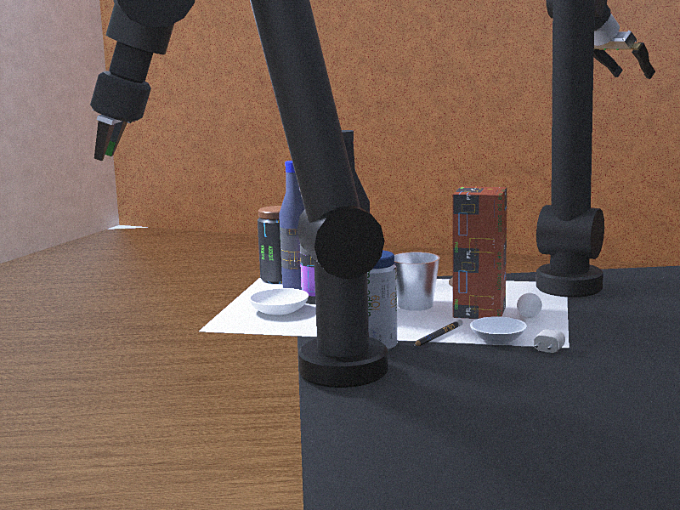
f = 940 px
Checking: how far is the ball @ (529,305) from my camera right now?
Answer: 1.49 metres
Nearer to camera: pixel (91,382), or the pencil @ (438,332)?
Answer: The pencil @ (438,332)
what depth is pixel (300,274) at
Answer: 1.69 metres
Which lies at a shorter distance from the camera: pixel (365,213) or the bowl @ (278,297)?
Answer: Pixel (365,213)
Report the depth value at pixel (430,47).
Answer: 5.04 metres
